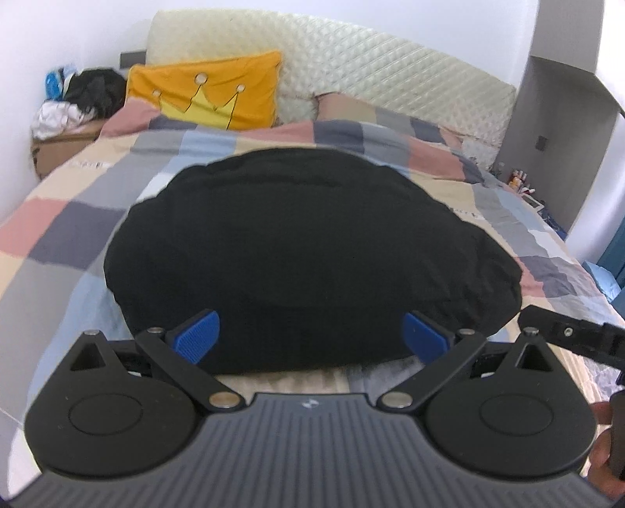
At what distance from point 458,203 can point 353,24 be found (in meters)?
0.818

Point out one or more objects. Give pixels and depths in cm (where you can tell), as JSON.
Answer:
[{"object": "checked bed quilt", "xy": [58, 227], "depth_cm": 40.5}, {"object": "bulky black garment", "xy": [313, 258]}]

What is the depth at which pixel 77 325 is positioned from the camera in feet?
0.922

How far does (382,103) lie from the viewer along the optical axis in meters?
1.104

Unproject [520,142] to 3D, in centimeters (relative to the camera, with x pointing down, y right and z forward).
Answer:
(-55.8, 115.8, 122.2)

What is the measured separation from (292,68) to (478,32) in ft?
3.097

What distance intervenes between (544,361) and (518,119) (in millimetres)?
1646

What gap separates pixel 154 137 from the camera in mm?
755

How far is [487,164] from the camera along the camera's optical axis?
1281 mm

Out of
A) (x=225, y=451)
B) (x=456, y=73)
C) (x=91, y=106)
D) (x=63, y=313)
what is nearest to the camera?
(x=225, y=451)

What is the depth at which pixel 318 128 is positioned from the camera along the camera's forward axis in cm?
90.7

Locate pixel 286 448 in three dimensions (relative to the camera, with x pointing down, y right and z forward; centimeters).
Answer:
(4.0, -0.4, 4.7)

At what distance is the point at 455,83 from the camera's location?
3.417ft

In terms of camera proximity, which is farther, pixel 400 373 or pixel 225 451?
pixel 400 373

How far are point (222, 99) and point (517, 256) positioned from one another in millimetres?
1060

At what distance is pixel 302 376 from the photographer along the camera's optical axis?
310 mm

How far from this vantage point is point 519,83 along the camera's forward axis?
1039 millimetres

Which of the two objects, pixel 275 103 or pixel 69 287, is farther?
pixel 275 103
